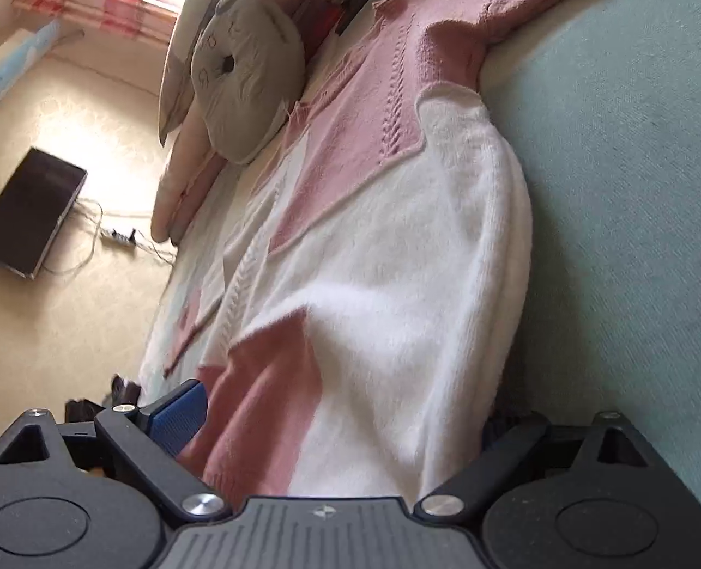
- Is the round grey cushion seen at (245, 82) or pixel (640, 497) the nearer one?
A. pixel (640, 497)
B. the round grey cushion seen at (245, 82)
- A
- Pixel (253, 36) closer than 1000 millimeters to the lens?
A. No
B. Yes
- B
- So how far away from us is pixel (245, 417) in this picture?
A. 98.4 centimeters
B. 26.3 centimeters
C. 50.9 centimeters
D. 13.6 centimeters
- B
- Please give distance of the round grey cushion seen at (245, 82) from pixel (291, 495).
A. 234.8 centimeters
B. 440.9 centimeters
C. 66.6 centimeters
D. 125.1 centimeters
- C
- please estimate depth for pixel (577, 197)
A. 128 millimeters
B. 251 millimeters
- A
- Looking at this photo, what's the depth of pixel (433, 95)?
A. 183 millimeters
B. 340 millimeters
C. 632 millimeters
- A
